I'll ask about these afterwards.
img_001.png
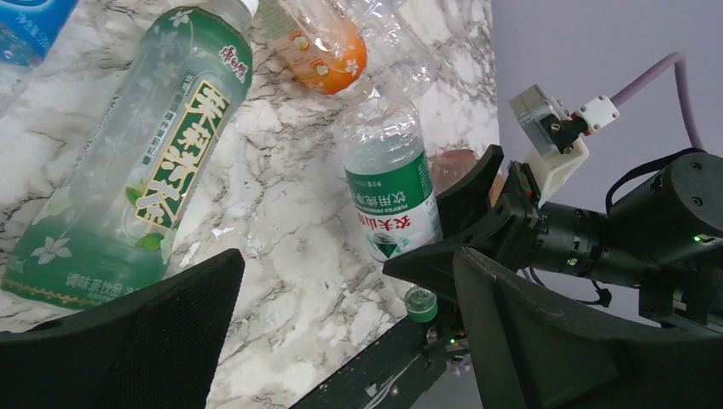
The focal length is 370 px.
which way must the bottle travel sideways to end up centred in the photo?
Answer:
right
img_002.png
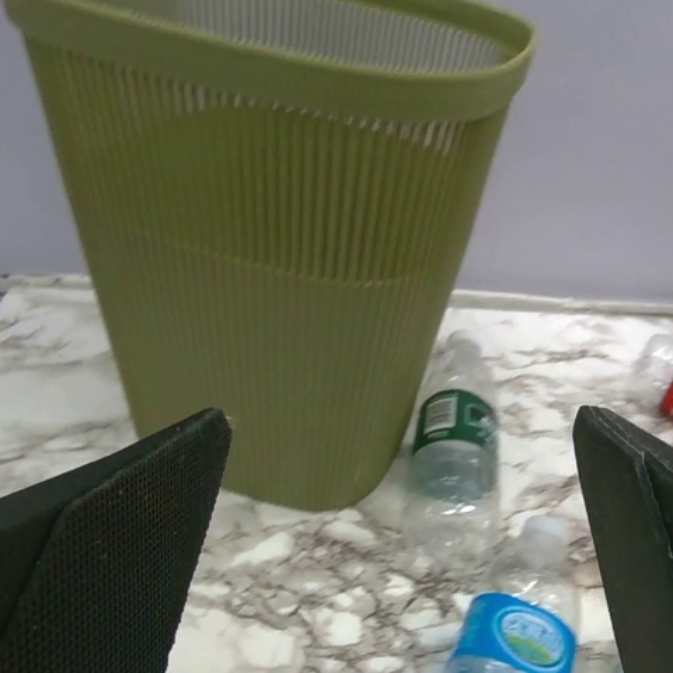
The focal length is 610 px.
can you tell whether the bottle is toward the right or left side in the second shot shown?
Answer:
right
